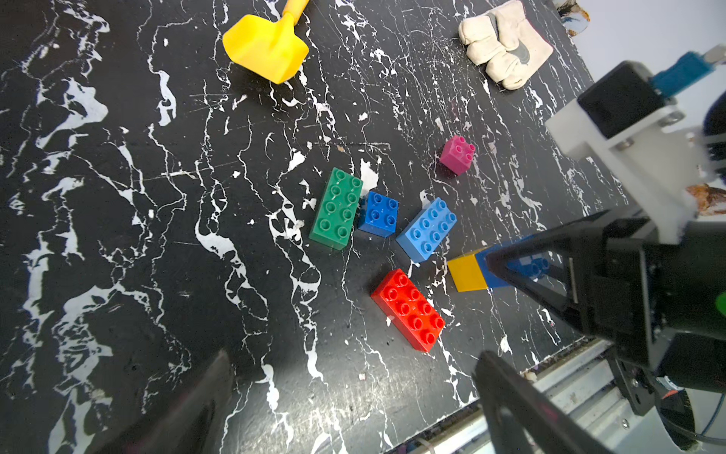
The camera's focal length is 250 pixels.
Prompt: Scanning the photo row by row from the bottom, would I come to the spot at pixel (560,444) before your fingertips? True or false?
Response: True

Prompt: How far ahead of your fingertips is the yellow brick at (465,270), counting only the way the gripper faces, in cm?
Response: About 15cm

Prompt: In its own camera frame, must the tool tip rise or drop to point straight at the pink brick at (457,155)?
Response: Up

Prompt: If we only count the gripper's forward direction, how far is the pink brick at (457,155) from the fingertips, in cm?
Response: About 24cm

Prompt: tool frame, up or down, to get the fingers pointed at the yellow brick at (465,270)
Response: Down

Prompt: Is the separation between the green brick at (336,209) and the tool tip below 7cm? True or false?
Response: False

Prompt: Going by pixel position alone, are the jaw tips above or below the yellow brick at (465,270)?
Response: Below

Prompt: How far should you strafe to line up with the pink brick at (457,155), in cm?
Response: 12cm to the right

